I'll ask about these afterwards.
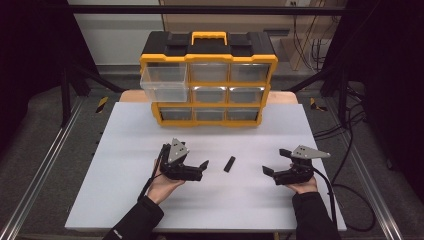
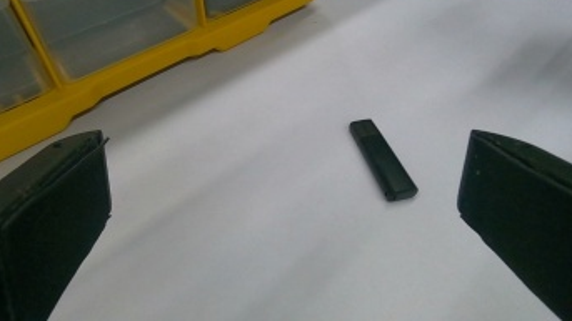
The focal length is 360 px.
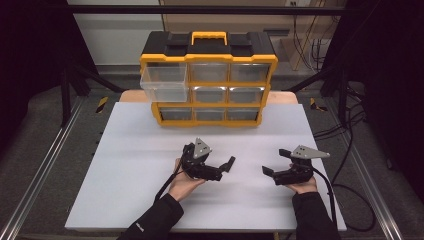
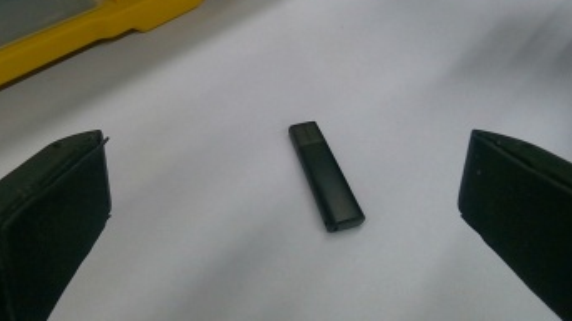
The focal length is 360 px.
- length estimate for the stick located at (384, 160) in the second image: 6.1 centimetres
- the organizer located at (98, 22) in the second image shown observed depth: 24.4 centimetres
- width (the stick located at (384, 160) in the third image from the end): 1.7 centimetres
